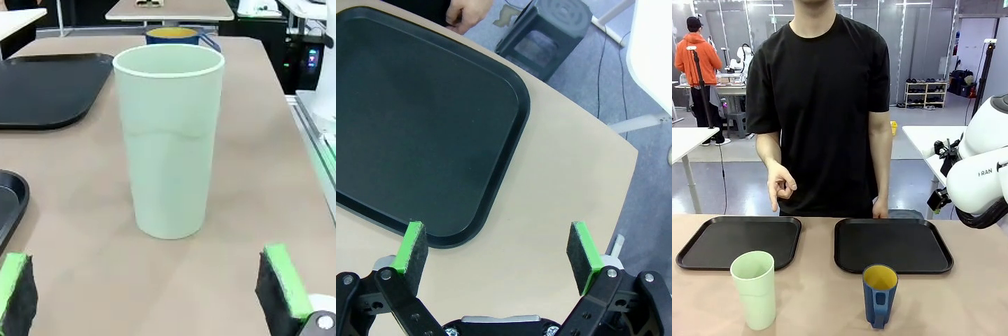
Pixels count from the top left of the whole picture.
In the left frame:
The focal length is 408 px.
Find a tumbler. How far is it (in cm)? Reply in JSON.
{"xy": [168, 141], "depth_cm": 31.1}
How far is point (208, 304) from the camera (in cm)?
29.8
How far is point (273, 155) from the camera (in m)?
0.488
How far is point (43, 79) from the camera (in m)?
0.756
